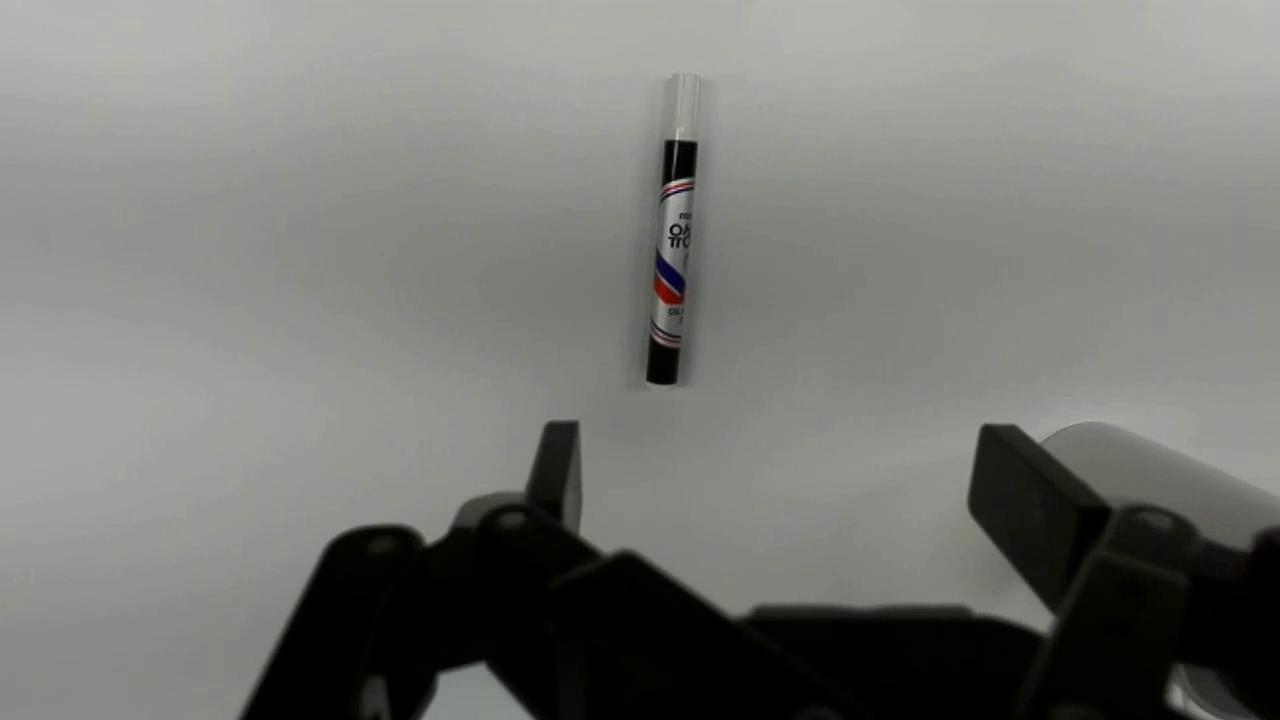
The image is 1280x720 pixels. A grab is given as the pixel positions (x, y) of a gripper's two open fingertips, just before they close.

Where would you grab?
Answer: [[635, 232], [710, 237]]

